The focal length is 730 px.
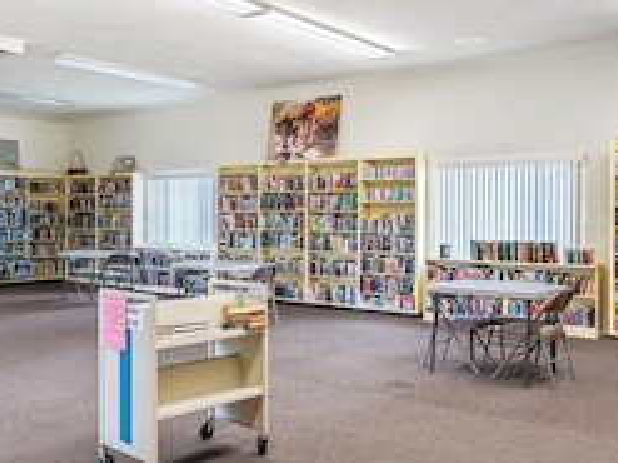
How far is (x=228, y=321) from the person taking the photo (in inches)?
161

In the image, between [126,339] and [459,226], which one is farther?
[459,226]

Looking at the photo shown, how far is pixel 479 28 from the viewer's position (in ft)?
25.2

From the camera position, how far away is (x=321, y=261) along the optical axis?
1069cm

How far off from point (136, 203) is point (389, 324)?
226 inches

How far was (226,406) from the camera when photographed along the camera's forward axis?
14.6ft

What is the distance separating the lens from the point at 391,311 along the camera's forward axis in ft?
32.4

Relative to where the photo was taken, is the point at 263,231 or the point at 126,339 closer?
the point at 126,339

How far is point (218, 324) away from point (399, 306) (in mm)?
5954

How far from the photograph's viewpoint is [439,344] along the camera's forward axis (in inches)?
300

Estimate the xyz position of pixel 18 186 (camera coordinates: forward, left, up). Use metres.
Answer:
(13.19, 5.50, 0.84)

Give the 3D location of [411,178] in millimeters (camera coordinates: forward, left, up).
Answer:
(9716, -1267, 684)

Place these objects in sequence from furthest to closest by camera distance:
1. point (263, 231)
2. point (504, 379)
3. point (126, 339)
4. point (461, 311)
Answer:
point (263, 231) > point (461, 311) > point (504, 379) > point (126, 339)

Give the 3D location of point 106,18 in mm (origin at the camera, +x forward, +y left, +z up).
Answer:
(6770, 1957, 2035)

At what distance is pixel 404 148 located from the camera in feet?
32.9

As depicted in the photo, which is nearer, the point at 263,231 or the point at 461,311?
the point at 461,311

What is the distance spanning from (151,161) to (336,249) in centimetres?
427

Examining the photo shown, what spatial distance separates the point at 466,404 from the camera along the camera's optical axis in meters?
5.47

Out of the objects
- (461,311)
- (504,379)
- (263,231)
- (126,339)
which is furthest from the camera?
(263,231)

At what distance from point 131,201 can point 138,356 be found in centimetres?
949

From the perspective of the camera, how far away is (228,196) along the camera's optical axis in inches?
453

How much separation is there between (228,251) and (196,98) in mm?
2660

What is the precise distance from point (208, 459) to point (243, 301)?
90 centimetres
